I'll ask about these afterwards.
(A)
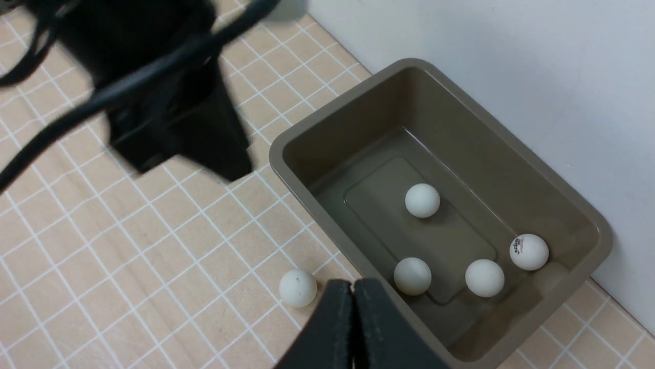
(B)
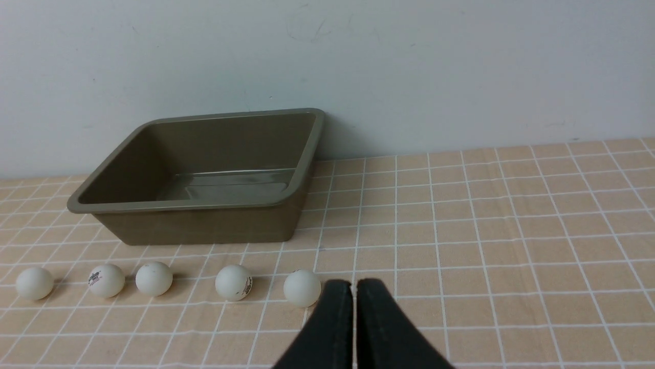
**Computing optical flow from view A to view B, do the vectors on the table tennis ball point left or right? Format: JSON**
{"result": "left"}

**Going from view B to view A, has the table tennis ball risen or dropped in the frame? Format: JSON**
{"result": "risen"}

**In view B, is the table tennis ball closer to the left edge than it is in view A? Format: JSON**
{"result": "yes"}

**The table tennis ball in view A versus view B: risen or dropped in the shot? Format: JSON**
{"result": "risen"}

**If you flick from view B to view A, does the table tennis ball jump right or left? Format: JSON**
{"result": "right"}

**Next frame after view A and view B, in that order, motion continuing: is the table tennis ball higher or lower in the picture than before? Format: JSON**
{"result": "lower"}

